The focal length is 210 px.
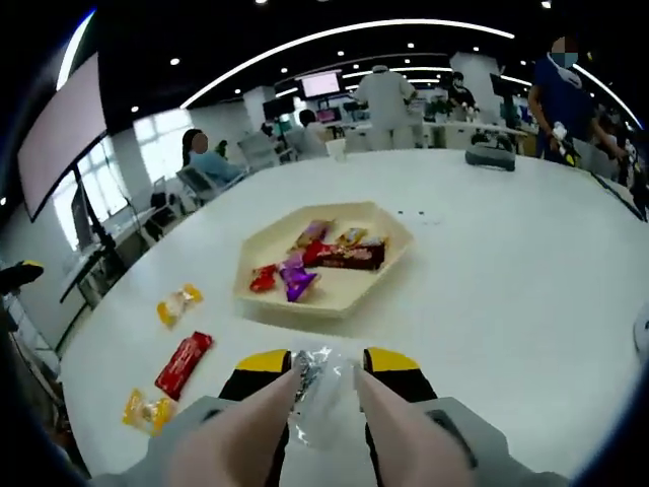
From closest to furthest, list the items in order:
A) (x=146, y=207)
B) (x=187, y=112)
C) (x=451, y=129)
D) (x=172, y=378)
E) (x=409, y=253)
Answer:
(x=172, y=378)
(x=409, y=253)
(x=451, y=129)
(x=146, y=207)
(x=187, y=112)

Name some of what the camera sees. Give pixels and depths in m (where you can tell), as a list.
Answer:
- tray (322, 266): 0.247 m
- clear-wrapped candy (309, 373)

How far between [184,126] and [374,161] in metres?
5.63

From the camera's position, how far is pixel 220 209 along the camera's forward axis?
23.28 inches

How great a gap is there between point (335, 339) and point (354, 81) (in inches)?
262.94

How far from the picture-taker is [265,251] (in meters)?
0.29

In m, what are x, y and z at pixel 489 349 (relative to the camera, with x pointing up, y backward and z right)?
(-0.078, -0.122, 0.128)

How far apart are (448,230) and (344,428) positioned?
262mm

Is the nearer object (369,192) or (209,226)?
(369,192)

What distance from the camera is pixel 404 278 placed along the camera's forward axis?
0.21m

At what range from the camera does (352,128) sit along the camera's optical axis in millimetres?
2359

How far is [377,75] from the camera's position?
1.47m

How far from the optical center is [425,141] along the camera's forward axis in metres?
2.15

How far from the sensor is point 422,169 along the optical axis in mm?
499

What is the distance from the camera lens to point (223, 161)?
1.54 meters

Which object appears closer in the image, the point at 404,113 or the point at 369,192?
the point at 369,192

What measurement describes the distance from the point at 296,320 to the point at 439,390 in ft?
0.47

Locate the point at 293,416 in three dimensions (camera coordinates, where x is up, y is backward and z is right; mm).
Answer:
(-119, -120, -25)
